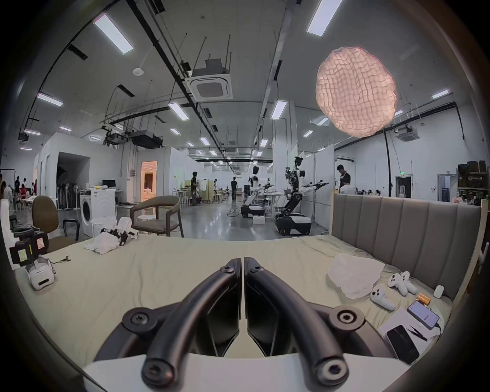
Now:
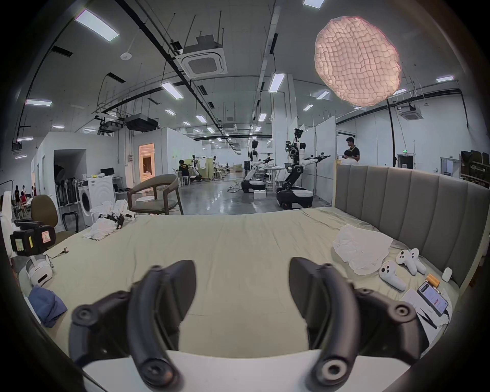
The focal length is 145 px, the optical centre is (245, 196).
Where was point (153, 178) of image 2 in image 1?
[156, 198]
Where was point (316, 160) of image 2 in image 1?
[315, 187]
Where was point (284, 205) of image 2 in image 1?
[283, 231]
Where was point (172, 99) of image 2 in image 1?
[178, 120]
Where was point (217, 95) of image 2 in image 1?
[222, 119]
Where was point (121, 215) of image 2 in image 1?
[124, 232]
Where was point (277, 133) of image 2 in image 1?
[277, 159]
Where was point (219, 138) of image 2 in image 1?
[221, 161]
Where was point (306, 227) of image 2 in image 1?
[303, 255]
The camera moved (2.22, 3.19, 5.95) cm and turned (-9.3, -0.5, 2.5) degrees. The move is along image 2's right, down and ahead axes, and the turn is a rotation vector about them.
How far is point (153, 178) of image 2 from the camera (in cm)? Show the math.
Match in image 1: (156, 198)
Lens distortion: too large to triangulate
Estimated depth ≈ 170.4 cm
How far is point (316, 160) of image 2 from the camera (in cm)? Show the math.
Match in image 1: (315, 187)
Lens distortion: too large to triangulate
Estimated depth ≈ 238.6 cm
